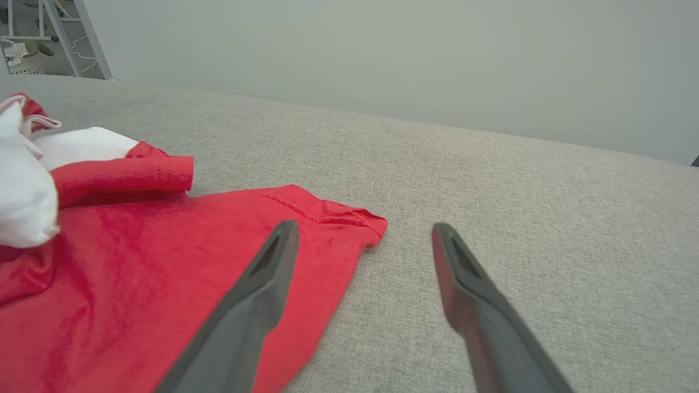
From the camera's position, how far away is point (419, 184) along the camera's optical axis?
0.890 feet

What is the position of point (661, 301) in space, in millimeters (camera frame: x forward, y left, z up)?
(196, -190, -64)

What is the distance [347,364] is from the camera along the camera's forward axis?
0.520ft

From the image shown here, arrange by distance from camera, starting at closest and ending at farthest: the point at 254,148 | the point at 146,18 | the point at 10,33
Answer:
1. the point at 254,148
2. the point at 146,18
3. the point at 10,33

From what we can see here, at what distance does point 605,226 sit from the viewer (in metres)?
0.24

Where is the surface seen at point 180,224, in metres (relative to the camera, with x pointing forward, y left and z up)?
(0.200, 0.101, -0.017)

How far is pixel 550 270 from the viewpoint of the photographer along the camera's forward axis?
0.21 meters

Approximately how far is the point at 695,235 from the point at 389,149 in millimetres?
253

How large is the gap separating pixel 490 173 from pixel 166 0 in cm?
63.9

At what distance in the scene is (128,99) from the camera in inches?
15.08

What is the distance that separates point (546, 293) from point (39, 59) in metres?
1.81

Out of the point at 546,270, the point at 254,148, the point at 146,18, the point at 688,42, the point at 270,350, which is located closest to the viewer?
the point at 270,350

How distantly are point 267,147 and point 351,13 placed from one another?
0.33m

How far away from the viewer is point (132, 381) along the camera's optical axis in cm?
13.5

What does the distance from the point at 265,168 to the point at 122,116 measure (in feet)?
0.62

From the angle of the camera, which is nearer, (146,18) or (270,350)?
(270,350)

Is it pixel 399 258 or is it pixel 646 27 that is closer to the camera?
pixel 399 258

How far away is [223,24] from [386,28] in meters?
0.29

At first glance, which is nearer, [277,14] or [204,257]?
[204,257]

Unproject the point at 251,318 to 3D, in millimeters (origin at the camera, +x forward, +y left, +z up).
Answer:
(73, 22, -27)

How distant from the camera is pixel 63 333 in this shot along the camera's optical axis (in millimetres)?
143

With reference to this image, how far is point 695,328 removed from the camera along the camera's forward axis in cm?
18.3

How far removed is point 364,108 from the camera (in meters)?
0.61
